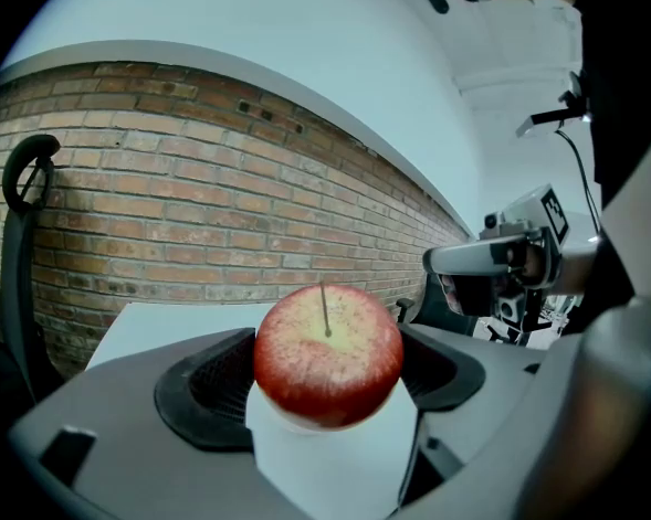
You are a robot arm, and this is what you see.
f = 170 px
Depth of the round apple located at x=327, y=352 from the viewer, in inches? 2.4
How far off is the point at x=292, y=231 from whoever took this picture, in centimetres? 55.1
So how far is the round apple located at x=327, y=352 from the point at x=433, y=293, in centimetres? 137.3
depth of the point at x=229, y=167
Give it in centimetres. 38.9
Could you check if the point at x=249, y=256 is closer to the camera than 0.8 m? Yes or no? Yes
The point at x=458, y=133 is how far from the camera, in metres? 0.943
